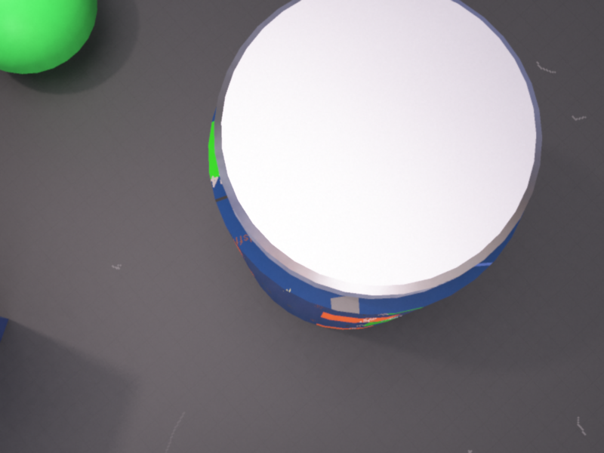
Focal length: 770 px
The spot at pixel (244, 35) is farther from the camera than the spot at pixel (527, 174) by 143 millimetres.
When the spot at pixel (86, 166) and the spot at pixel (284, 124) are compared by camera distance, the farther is the spot at pixel (86, 166).
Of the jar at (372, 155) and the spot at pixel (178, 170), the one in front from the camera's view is the jar at (372, 155).
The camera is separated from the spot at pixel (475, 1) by 321 millimetres.
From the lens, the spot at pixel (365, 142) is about 177 millimetres away.
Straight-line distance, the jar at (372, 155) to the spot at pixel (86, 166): 168 millimetres.
